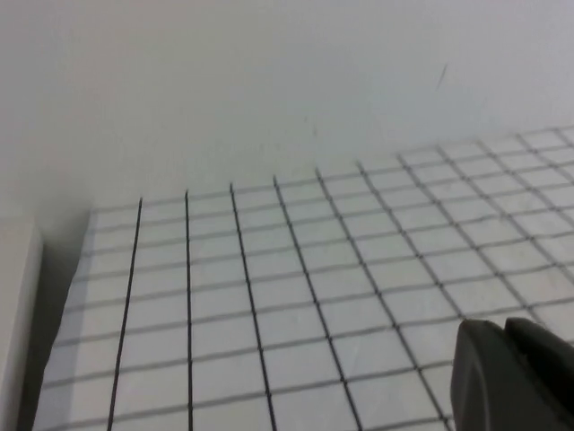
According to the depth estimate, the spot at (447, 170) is 59.6 cm from the camera.
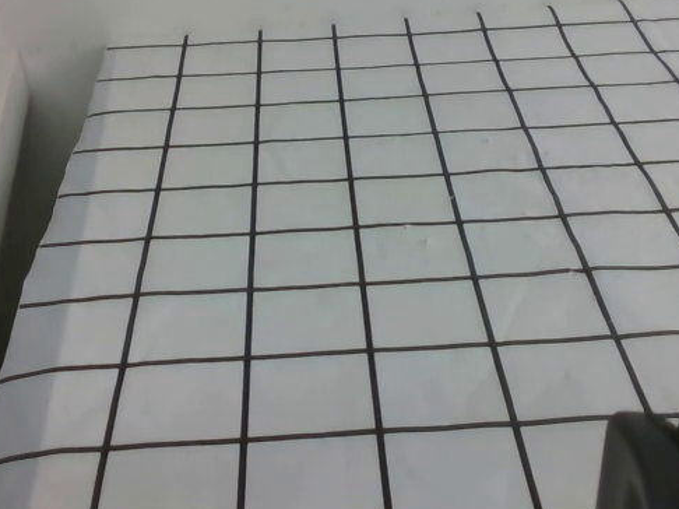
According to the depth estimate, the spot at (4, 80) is 54.7 cm from the camera.
